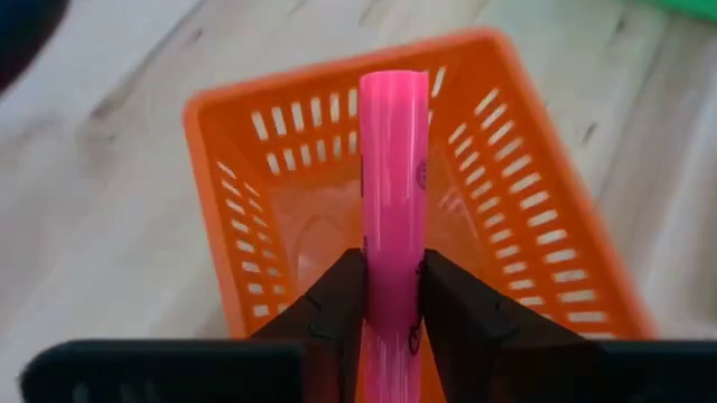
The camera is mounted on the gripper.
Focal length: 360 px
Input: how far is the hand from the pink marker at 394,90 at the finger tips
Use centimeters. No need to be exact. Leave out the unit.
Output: 5
